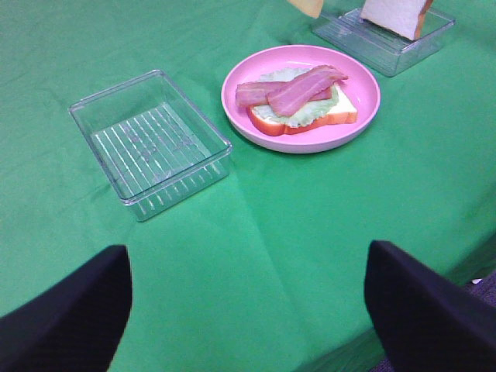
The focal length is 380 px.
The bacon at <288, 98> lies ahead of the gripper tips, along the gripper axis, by 394mm.
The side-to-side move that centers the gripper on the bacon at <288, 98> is 61mm right.
